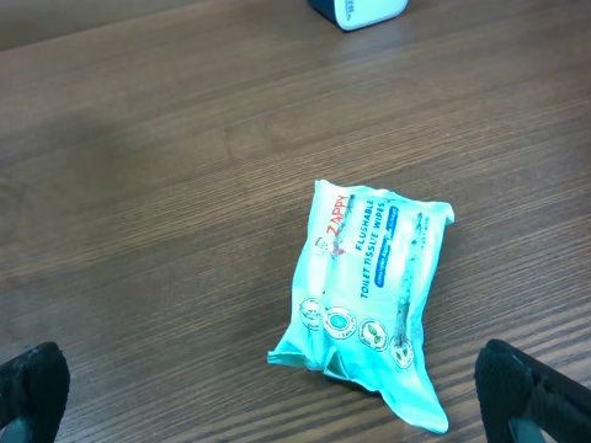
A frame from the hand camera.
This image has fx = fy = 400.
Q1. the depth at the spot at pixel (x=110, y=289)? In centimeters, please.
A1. It's roughly 23.4 centimeters from the lens.

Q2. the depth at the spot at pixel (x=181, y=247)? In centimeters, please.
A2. It's roughly 25.1 centimeters from the lens.

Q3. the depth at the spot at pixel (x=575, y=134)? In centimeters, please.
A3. It's roughly 29.3 centimeters from the lens.

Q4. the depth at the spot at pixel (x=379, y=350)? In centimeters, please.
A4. It's roughly 17.9 centimeters from the lens.

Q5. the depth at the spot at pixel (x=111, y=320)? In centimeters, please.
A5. It's roughly 22.1 centimeters from the lens.

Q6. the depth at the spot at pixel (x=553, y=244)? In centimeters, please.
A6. It's roughly 23.4 centimeters from the lens.

